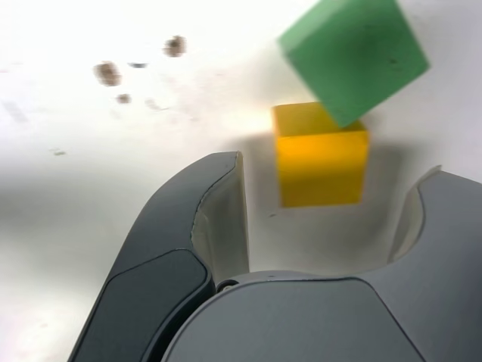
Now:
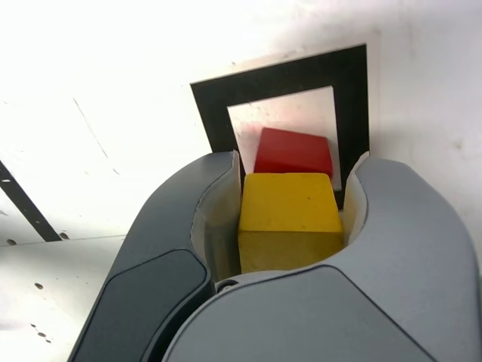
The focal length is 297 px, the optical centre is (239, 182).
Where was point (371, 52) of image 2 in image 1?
out of view
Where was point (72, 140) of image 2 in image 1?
out of view
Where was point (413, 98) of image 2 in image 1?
out of view
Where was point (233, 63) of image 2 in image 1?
out of view
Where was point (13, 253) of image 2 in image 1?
out of view
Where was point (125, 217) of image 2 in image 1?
out of view
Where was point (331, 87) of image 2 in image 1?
out of view
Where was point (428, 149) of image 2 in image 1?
out of view
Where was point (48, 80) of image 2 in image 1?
out of view
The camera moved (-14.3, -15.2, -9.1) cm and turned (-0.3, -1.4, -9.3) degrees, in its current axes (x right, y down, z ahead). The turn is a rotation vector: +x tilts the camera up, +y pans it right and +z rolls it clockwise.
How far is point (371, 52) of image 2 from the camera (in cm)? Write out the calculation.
Same point in image 1: out of view, so can't triangulate
Depth by eye: about 15.0 cm
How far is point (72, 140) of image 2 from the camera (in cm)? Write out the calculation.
Same point in image 1: out of view, so can't triangulate
Depth by eye: about 20.7 cm
